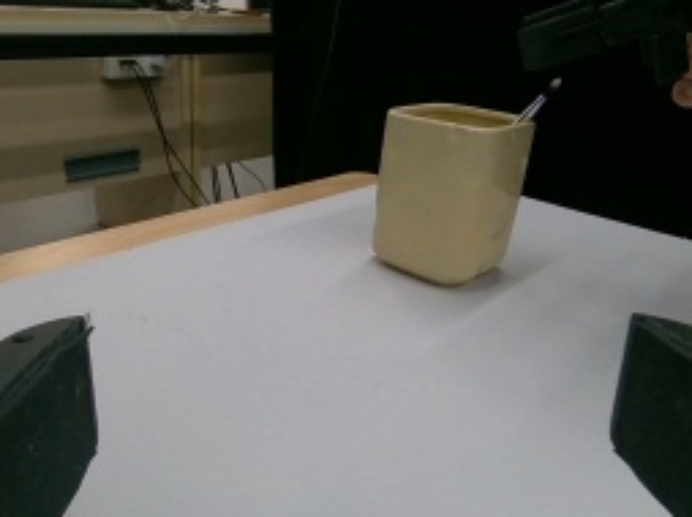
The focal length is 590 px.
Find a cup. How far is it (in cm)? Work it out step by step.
Position in the image: (456, 148)
Edge pixels: (381, 182), (515, 206)
Size in pixels = sqrt((515 - 381)^2 + (206 - 182)^2) = 136 px
Real size: about 9.2 cm
Distance from the camera = focal length * real size / size in pixels = 590 * 9.2 / 136 = 39.9 cm
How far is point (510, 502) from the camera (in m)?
0.235
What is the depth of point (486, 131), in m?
0.356
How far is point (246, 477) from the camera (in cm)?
24.1
